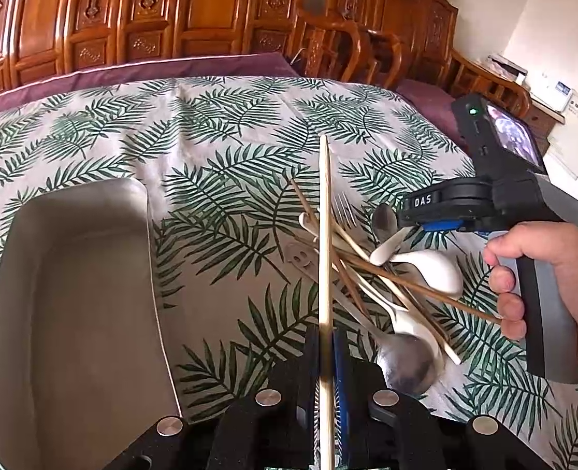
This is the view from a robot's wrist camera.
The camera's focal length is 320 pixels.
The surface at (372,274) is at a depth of 26.8cm.
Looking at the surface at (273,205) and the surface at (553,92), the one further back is the surface at (553,92).
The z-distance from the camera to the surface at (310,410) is 7.2cm.
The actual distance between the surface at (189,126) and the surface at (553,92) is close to 181.8cm.
